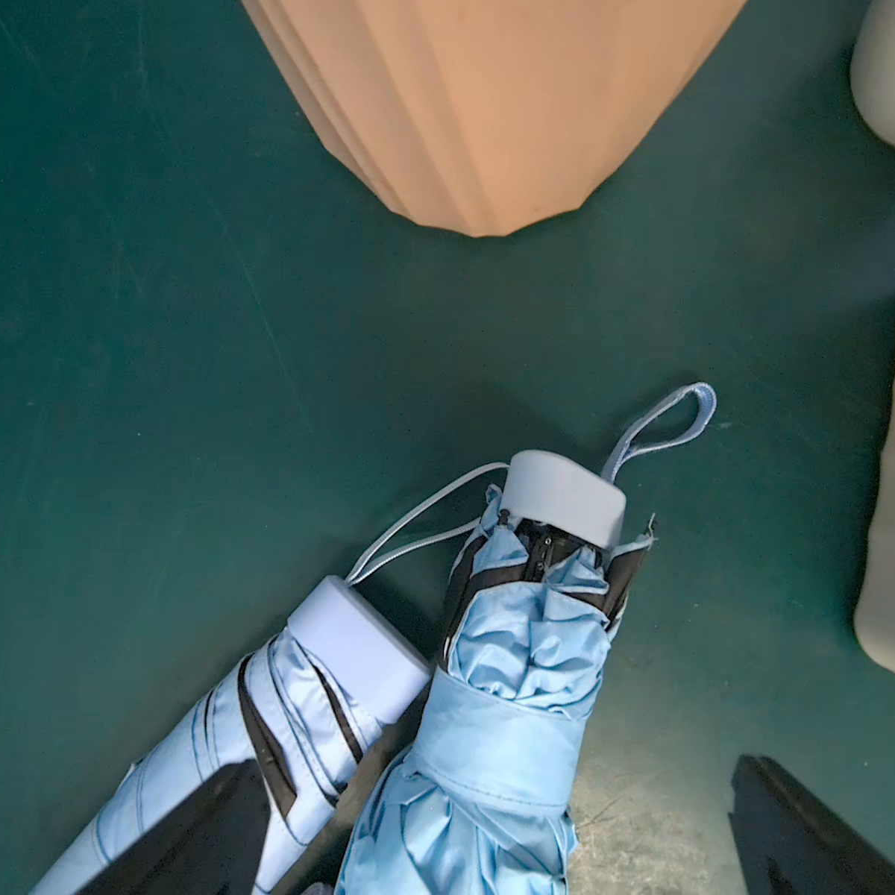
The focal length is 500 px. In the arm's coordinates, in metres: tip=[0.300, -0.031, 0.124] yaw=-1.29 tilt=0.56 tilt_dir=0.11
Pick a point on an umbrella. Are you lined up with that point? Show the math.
Umbrella: pixel (463, 825)
Spot straight below the gripper: (475, 667)
Gap right in the image ≈ -0.005 m
Gap up in the image ≈ -0.041 m
Image right, in the arm's axes = (cos(yaw), sin(yaw)) = (cos(-1.29), sin(-1.29)) = (0.277, -0.961)
Image up, in the arm's axes = (-sin(yaw), cos(yaw)) = (0.961, 0.277)
Move = gap right × image right + gap up × image up = -0.005 × (0.277, -0.961) + (-0.041) × (0.961, 0.277) = (-0.041, -0.007) m
New position = tip + move = (0.300, -0.031) + (-0.041, -0.007) = (0.259, -0.038) m
Length of the move = √((-0.041)² + (-0.007)²) = 0.042 m
Lined up (within 0.02 m)? 0.042 ≥ 0.02, so no
